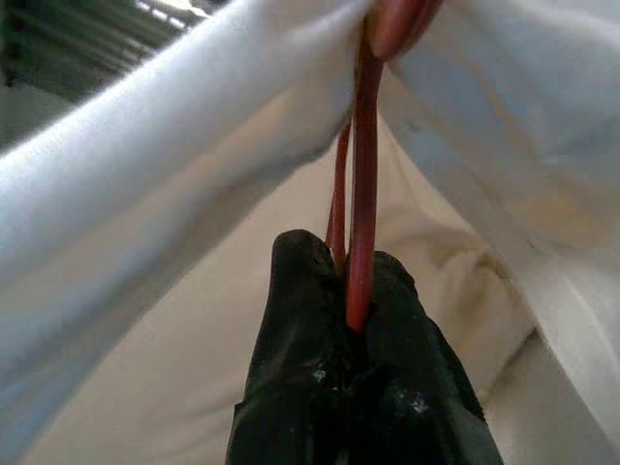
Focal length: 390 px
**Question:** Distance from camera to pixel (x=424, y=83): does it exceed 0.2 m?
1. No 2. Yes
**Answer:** 1. No

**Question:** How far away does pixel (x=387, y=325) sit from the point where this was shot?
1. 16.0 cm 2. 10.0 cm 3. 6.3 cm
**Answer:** 3. 6.3 cm

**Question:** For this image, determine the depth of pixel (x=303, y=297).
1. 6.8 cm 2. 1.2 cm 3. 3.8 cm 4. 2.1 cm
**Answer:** 1. 6.8 cm

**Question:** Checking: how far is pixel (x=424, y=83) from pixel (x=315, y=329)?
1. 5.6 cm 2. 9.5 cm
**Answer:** 1. 5.6 cm

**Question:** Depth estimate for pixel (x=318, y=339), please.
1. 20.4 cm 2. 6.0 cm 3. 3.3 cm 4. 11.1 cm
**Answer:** 2. 6.0 cm

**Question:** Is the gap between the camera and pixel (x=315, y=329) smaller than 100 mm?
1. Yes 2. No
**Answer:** 1. Yes

